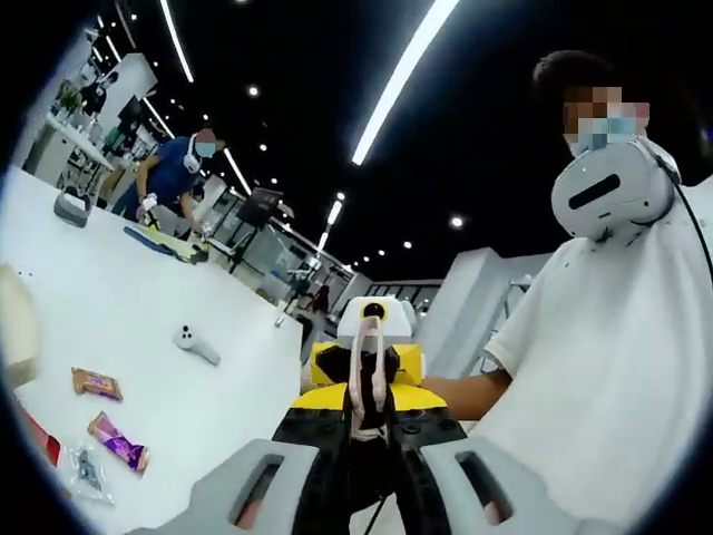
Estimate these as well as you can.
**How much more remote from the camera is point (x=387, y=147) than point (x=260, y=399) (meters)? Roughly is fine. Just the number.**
2.1

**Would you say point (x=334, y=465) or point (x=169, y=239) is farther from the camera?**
point (x=169, y=239)

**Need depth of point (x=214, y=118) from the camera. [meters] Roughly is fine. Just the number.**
3.5

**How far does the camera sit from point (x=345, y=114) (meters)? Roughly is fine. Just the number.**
2.4

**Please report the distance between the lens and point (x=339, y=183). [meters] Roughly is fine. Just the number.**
3.9

